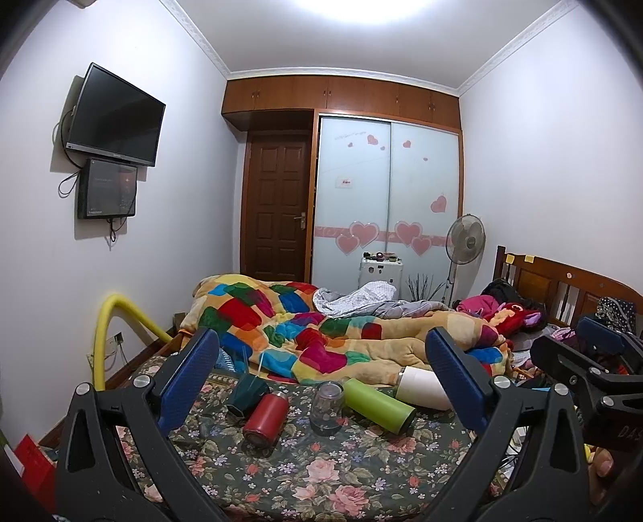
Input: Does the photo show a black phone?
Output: nope
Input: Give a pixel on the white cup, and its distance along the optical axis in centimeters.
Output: column 422, row 387, 44.1 cm
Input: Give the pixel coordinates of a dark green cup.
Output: column 245, row 395
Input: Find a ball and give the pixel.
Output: no ball in view
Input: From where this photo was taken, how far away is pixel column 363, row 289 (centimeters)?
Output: 132.2 cm
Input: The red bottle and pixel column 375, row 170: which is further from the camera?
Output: pixel column 375, row 170
